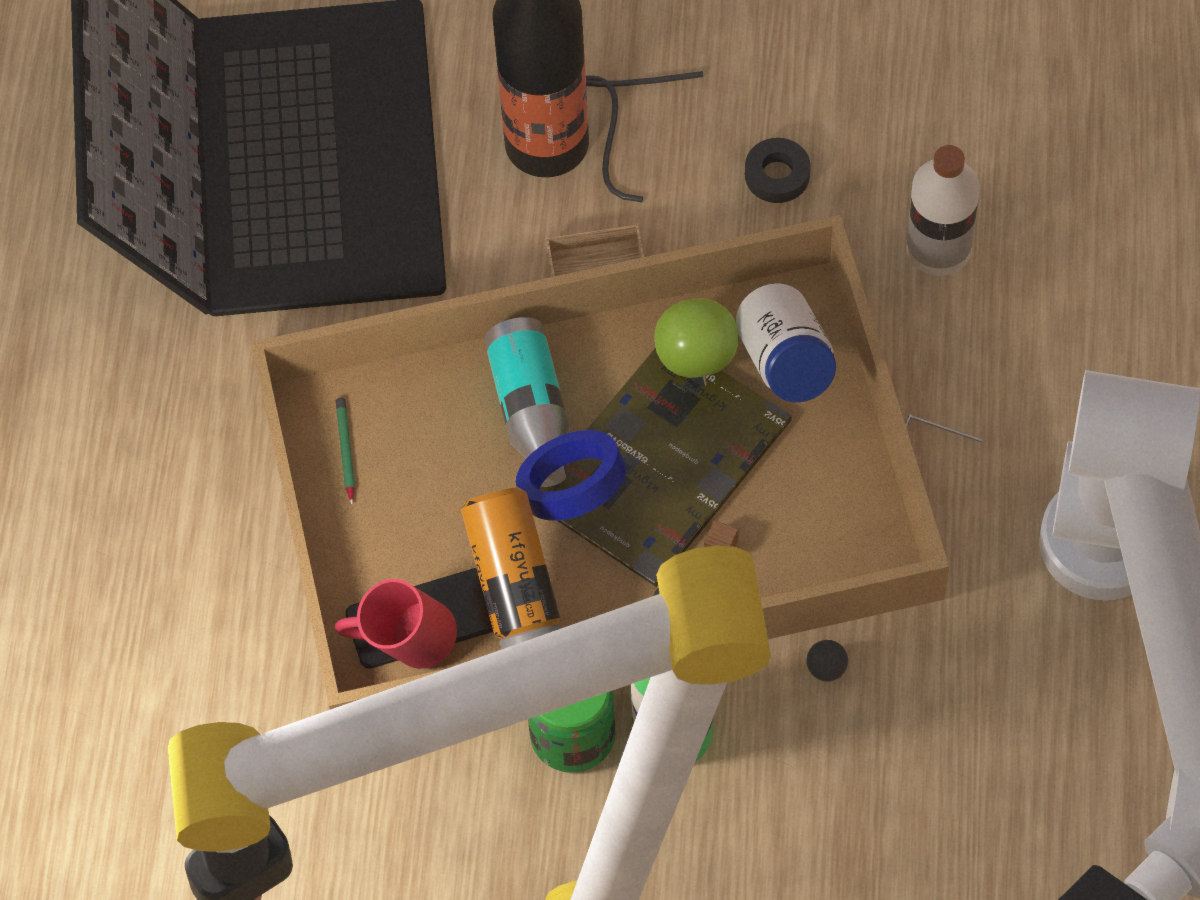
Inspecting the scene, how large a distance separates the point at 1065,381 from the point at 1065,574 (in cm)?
22.9

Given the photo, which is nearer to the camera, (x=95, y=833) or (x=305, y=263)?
(x=95, y=833)

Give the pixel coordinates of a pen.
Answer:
(345,447)

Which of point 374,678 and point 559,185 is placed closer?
point 374,678

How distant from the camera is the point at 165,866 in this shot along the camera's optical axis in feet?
10.712

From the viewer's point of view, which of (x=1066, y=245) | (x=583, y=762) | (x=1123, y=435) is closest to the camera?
(x=1123, y=435)

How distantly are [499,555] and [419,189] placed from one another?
0.489 meters

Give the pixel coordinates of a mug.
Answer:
(403, 624)

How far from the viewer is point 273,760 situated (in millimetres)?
2650

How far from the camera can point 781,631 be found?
3345 mm

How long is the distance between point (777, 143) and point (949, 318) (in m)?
0.261

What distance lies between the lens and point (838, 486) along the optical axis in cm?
342.4

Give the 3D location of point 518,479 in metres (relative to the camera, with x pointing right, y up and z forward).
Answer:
(-0.078, -0.028, 3.348)

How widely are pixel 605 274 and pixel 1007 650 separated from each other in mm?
544

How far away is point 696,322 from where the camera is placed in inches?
134.06

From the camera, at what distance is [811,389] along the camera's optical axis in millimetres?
3369

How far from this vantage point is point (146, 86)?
11.610 feet

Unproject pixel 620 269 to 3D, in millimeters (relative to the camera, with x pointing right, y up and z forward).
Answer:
(20, 179, 3460)

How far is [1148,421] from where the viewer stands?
2996 mm
